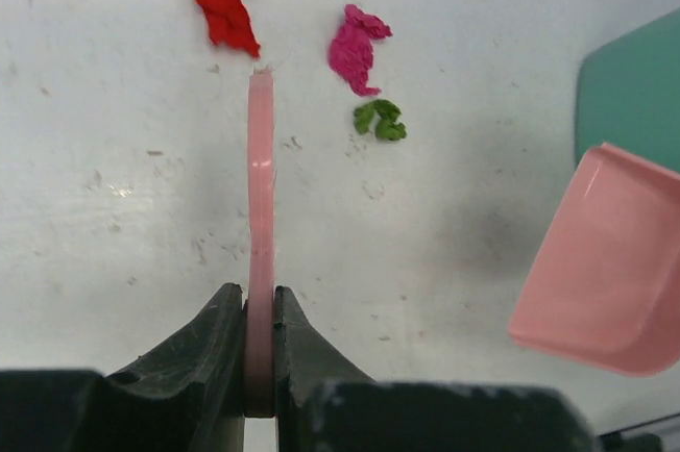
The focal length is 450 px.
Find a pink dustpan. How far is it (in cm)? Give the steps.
Position in the image: (620, 297)
Edges: (595, 363), (676, 174)
Size in pixels = √((676 - 595)² + (363 - 174)²) = 206 px
True size ≈ 14.2 cm
Distance = focal length × true size / size in pixels = 450 × 14.2 / 206 = 31.0 cm
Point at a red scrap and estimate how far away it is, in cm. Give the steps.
Position in the image: (229, 36)
Edges: (208, 29), (247, 14)
Size in pixels = √((247 - 208)² + (29 - 14)²) = 42 px
True size ≈ 3.8 cm
Distance = focal length × true size / size in pixels = 450 × 3.8 / 42 = 40.7 cm
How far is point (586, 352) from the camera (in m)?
0.33
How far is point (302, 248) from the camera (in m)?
0.42
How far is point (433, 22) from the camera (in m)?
0.47
